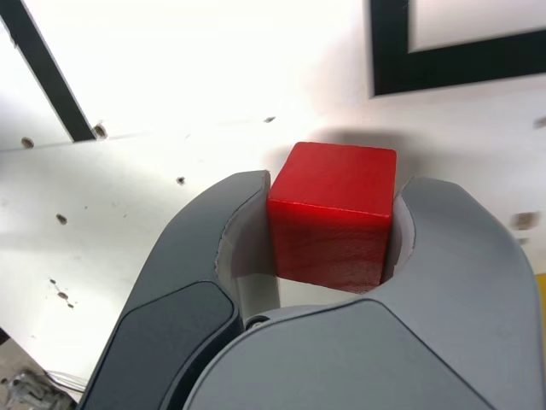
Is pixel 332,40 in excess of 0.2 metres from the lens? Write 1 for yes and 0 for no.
0

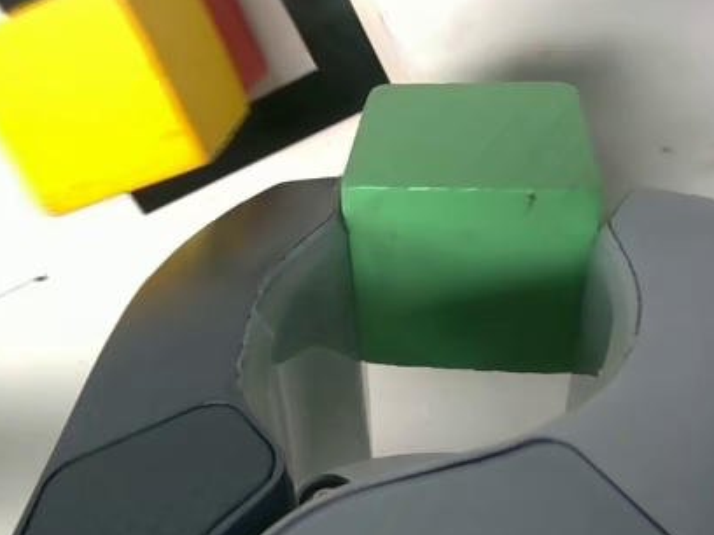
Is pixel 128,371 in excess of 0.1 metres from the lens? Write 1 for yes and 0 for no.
0

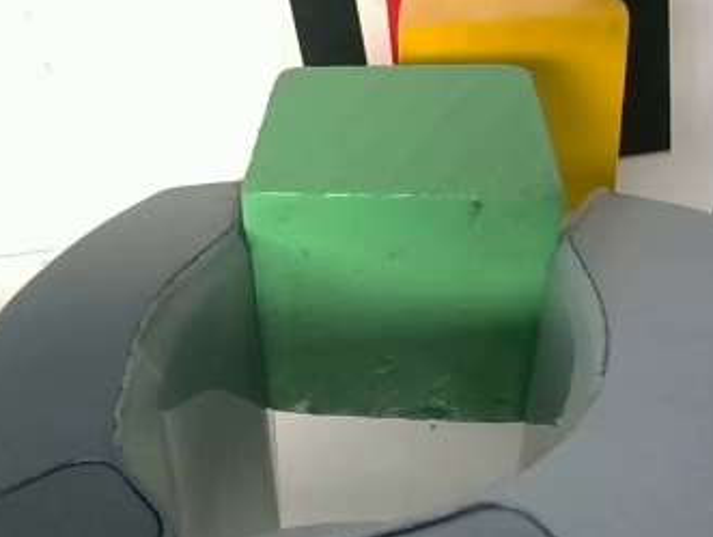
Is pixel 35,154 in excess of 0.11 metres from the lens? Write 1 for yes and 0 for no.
1

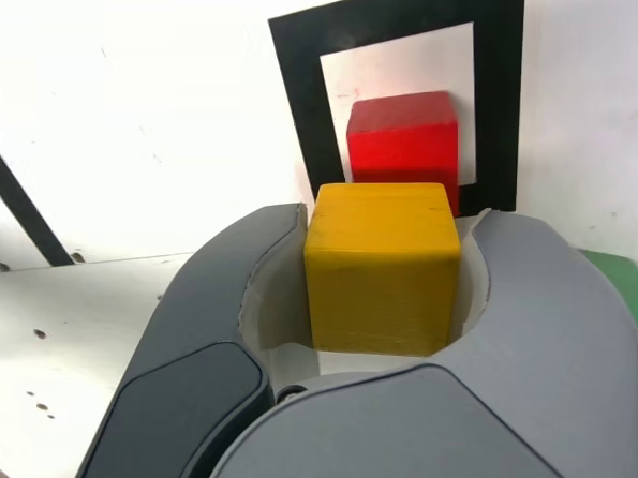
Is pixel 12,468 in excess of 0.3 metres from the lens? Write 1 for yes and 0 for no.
1

